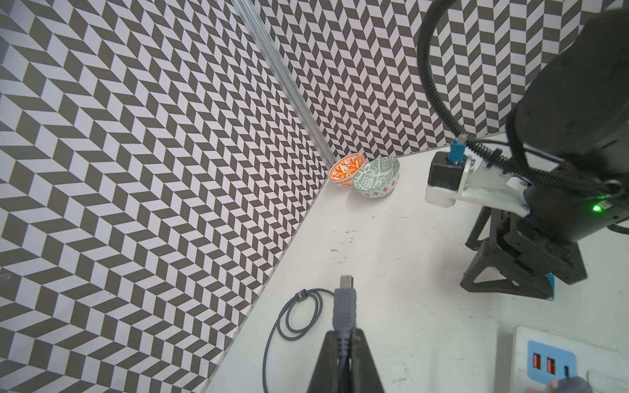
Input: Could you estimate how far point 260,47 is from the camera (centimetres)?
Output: 58.8 centimetres
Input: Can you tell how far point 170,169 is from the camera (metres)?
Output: 0.408 metres
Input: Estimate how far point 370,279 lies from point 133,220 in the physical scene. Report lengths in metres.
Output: 0.410 metres
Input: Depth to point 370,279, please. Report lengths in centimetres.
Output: 39.5 centimetres
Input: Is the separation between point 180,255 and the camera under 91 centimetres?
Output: yep
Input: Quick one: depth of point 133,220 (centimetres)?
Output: 36.3 centimetres
